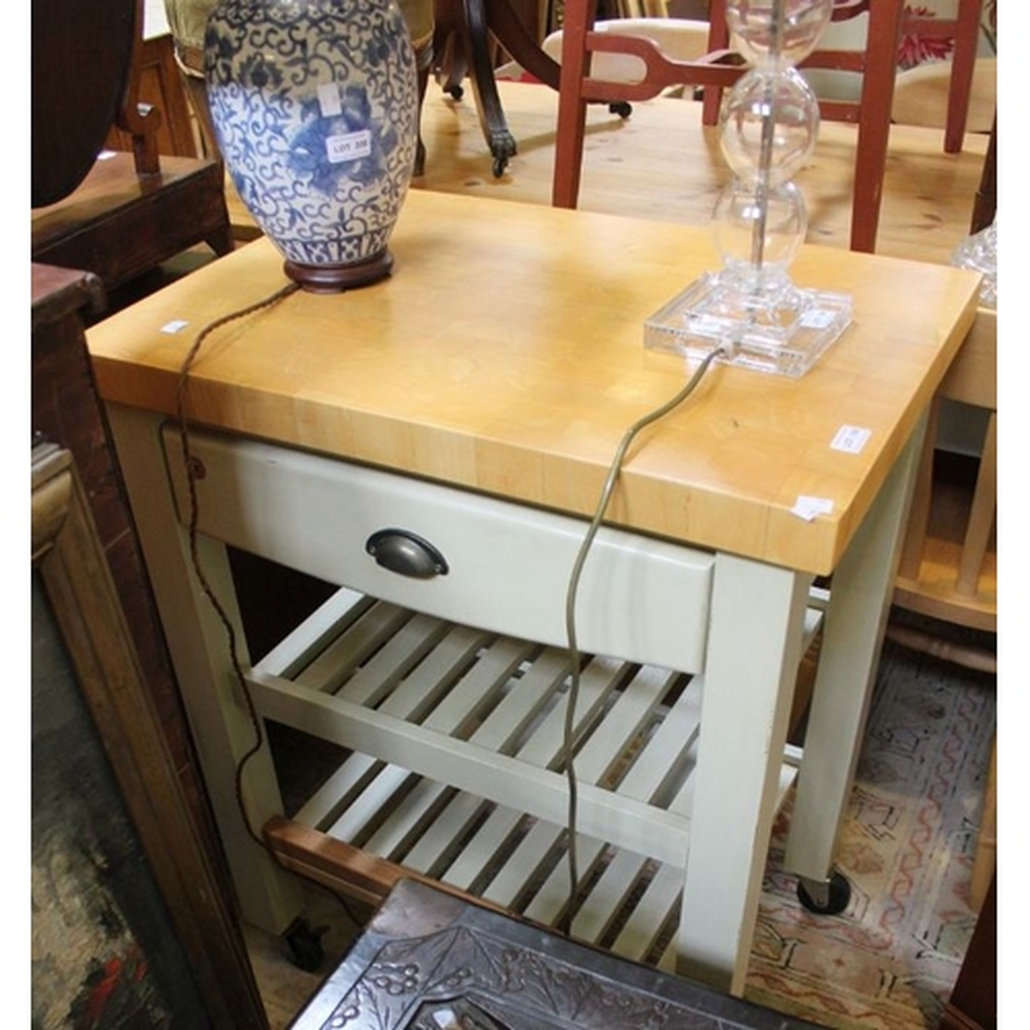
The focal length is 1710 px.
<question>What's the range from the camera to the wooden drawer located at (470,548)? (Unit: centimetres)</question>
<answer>167.4</answer>
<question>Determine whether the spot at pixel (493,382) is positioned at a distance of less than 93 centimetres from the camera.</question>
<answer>no</answer>
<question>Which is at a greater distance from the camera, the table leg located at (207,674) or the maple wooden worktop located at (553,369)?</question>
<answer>table leg</answer>
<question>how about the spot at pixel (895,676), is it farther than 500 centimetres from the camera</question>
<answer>no</answer>
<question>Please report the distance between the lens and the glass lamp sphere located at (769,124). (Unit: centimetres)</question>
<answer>170.0</answer>
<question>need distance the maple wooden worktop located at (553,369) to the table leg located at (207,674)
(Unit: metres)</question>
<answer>0.583</answer>
